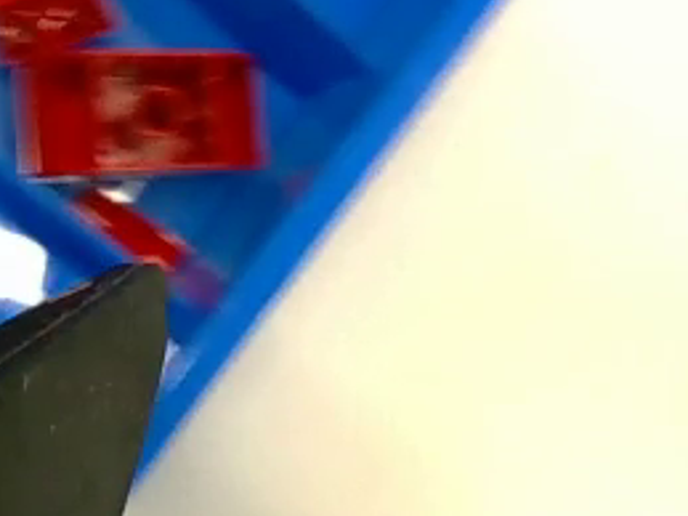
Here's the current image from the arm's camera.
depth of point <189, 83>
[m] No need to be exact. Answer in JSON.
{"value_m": 0.28}
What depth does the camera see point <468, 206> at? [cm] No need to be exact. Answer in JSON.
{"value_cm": 37}
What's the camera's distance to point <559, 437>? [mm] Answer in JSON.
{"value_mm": 384}
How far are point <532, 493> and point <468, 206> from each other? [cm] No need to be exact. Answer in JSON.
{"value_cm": 11}
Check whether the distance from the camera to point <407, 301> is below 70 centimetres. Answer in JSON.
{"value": true}
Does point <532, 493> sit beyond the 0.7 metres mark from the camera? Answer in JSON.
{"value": false}
